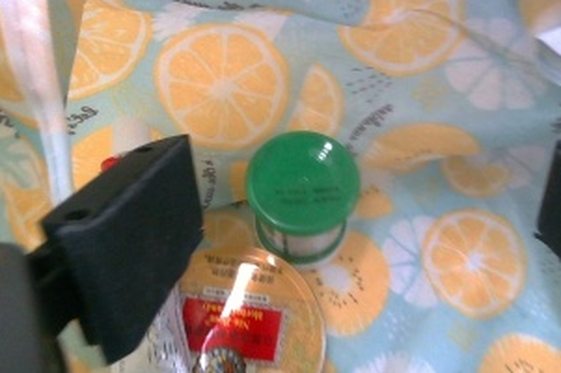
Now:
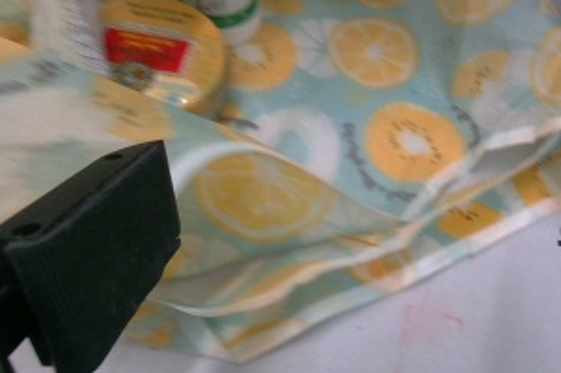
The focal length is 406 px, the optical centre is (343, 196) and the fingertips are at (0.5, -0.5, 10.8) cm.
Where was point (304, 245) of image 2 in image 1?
out of view
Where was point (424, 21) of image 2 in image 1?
[528, 221]
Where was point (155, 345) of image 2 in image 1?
out of view
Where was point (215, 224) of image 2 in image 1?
out of view
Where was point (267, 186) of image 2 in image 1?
out of view
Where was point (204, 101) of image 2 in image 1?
out of view
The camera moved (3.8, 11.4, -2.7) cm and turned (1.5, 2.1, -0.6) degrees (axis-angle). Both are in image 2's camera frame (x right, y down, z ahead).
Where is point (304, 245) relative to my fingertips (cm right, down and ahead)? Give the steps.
In image 1: out of view, so can't triangulate
Depth ≈ 15.9 cm
Right of the camera = (x − centre x) × depth / focal length = (304 − 343) × 15.9 / 406 = -1.5 cm
Down from the camera = (y − centre y) × depth / focal length = (245 − 196) × 15.9 / 406 = 1.9 cm
Offset = (right, down, depth) − fingertips = (-1.5, 1.9, 15.9) − (0.5, -0.5, 10.8) = (-2.0, 2.4, 5.1) cm
Between the fingers? no
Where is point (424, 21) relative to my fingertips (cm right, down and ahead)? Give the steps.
In image 1: (528, 221)
Lens distortion: small
With the camera's turn undone = (528, 221) rotated by (-1.5, -2.1, 0.6) degrees = (510, 233)
Parallax in y = 233 − 21 = 212 px
Pixels from centre = 233 − 196 = 37 px
Depth = (focal length × move down − pixels from centre × move ahead) / parallax = (406 × 11.4 − 37 × (-2.7)) / 212 = (4628.4 − (-99.9)) / 212 = 4728.3 / 212 = 22.3 cm
Right of the camera = (x − centre x) × depth / focal length = (424 − 343) × 22.3 / 406 = 4.4 cm
Down from the camera = (y − centre y) × depth / focal length = (21 − 196) × 22.3 / 406 = -9.6 cm
Offset = (right, down, depth) − fingertips = (4.4, -9.6, 22.3) − (0.5, -0.5, 10.8) = (3.9, -9.1, 11.5) cm
Between the fingers? no
